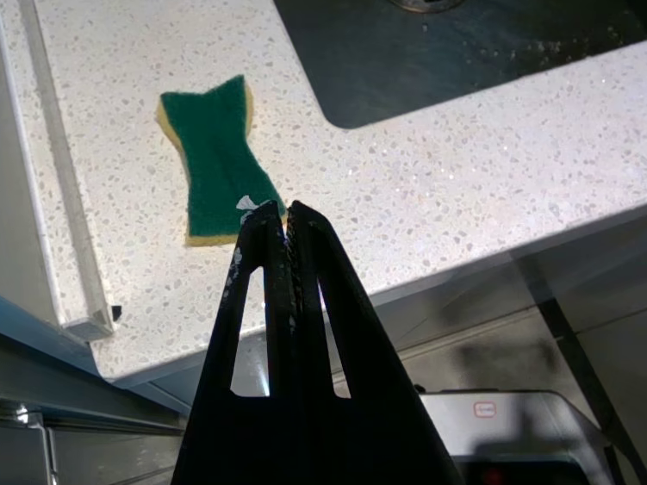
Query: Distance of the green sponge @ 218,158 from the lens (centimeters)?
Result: 32.3 centimeters
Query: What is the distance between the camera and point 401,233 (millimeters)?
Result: 325 millimeters
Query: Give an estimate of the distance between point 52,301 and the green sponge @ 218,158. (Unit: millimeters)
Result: 125 millimeters
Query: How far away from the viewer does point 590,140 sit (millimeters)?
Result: 358 millimeters
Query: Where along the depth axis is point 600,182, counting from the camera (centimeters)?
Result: 34.9 centimeters
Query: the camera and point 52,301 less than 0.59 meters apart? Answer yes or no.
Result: yes
